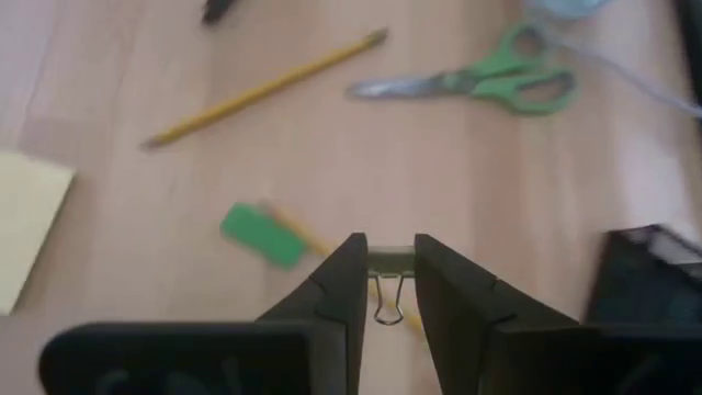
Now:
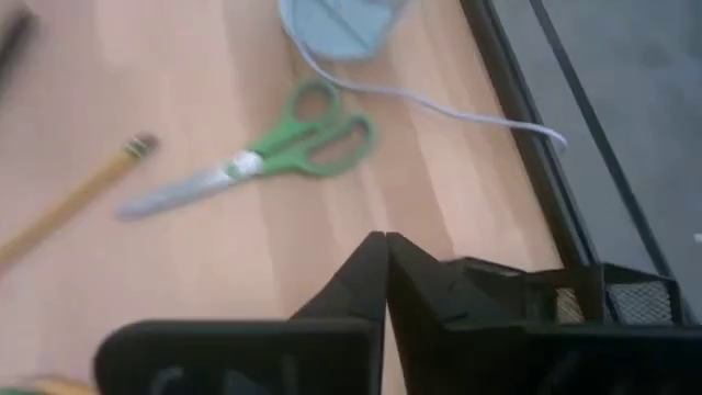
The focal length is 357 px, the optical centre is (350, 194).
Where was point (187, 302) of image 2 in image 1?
[393, 186]
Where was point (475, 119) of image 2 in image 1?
[671, 103]
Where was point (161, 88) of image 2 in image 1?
out of view
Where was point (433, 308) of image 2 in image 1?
on the gripper
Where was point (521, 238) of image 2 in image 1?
[698, 231]
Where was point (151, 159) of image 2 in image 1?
[380, 53]
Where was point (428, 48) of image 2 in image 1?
[633, 25]
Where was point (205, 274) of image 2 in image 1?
[411, 168]
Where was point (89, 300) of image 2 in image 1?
[314, 157]
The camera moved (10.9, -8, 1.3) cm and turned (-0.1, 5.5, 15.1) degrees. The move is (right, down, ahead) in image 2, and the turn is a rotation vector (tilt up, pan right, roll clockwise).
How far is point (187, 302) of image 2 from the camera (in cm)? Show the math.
In image 1: (393, 186)
Lens distortion: small
Corrected for the turn = (393, 186) rotated by (0.1, -5.5, -15.1) degrees = (355, 179)
Shift in x = 355 - 187 = 168 px
Pixels from centre = 355 - 350 = 5 px
Depth = (focal length * move right - pixels from centre * move ahead) / shift = (357 * 10.9 - 5 * 1.3) / 168 = (3891.3 - 6.5) / 168 = 3884.8 / 168 = 23.1 cm
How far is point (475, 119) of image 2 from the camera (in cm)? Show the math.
In image 1: (671, 103)
Lens distortion: small
Corrected for the turn = (671, 103) rotated by (0.1, -5.5, -15.1) degrees = (583, 38)
Shift in x = 583 - 475 = 108 px
Pixels from centre = 583 - 350 = 233 px
Depth = (focal length * move right - pixels from centre * move ahead) / shift = (357 * 10.9 - 233 * 1.3) / 108 = (3891.3 - 302.9) / 108 = 3588.4 / 108 = 33.2 cm
